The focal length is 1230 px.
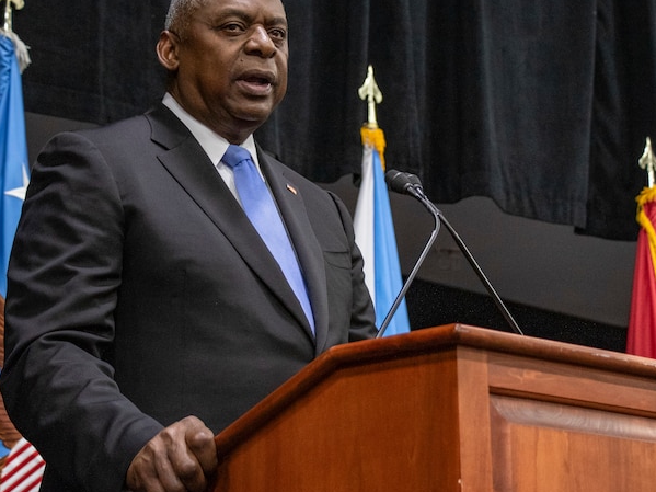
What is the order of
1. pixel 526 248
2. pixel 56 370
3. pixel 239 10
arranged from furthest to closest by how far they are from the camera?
pixel 526 248 → pixel 239 10 → pixel 56 370

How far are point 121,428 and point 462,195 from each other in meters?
2.55

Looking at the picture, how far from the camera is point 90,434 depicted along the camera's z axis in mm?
1421

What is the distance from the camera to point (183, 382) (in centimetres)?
160

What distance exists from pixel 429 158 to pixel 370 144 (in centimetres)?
39

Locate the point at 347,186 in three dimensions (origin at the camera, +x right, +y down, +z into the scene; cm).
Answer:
(7, -21, 429)

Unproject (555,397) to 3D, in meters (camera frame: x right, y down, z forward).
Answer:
(0.23, 0.15, 1.23)

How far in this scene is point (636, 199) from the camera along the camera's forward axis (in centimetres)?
411

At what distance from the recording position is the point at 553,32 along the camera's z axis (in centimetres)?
416

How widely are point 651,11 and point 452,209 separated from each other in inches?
39.1

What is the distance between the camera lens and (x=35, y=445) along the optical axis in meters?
1.52

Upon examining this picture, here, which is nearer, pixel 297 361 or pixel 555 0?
pixel 297 361

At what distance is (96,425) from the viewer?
1.42 m

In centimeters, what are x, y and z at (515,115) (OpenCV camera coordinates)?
(62, -43, 403)

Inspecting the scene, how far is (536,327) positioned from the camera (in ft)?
17.8

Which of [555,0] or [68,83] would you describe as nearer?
[68,83]

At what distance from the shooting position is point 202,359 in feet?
5.29

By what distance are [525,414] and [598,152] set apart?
3.16 metres

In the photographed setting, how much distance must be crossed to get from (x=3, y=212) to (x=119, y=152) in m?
1.30

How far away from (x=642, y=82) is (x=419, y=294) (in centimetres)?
130

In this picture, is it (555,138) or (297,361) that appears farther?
(555,138)

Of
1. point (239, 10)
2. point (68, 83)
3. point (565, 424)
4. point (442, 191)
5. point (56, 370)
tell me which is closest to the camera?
point (565, 424)

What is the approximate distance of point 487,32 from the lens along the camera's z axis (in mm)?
3973
